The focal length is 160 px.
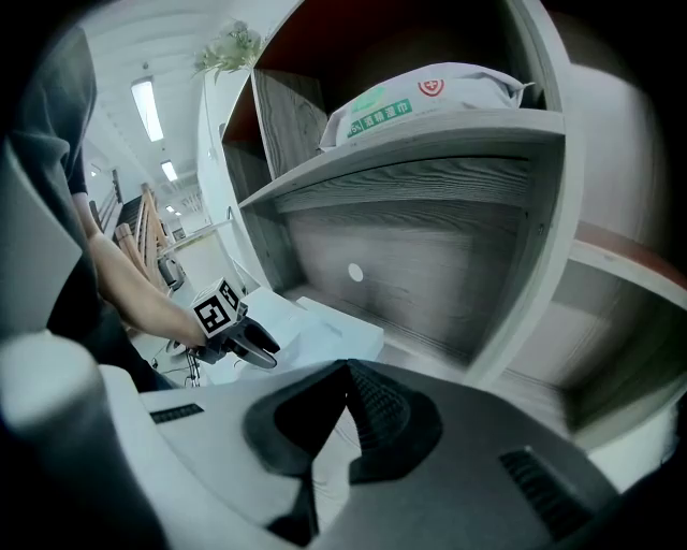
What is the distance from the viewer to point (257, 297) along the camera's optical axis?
22.12 inches

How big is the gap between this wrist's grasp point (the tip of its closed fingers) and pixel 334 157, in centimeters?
16.4

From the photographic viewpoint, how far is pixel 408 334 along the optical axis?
13.94 inches

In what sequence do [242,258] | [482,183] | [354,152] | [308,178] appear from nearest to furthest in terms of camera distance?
[354,152], [482,183], [308,178], [242,258]

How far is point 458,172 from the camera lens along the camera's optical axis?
0.494 ft

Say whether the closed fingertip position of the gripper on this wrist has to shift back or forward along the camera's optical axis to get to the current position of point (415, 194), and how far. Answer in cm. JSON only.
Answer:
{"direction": "forward", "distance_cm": 10.0}

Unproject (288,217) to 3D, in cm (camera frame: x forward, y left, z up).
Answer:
(50.5, 18.9, 19.9)

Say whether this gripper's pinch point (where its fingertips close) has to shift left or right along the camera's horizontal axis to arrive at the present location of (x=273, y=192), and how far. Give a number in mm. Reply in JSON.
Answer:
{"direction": "left", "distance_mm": 138}

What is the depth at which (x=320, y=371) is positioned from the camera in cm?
9.0

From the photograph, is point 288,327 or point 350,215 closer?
point 350,215

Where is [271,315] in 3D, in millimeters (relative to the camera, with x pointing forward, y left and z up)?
(478, 233, -119)

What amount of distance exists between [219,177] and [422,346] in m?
1.753

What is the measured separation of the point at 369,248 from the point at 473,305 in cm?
22.0

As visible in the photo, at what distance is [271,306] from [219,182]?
4.660 ft

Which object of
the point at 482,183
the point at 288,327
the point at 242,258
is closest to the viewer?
the point at 482,183

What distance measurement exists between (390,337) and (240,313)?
33.2 cm

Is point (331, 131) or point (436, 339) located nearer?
point (331, 131)

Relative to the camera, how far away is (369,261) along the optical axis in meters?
0.351

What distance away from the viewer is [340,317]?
13.97 inches

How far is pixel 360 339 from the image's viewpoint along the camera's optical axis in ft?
0.960

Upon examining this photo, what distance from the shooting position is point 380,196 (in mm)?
246

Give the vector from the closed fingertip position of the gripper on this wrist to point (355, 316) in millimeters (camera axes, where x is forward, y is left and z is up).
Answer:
(338, -36, -55)

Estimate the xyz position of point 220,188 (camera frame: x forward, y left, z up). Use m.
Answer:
(1.160, 1.140, 0.815)

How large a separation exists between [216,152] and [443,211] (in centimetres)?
158.7

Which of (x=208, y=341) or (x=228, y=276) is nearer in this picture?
(x=208, y=341)

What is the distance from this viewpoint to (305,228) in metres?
0.464

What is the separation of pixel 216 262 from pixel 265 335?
2.853 ft
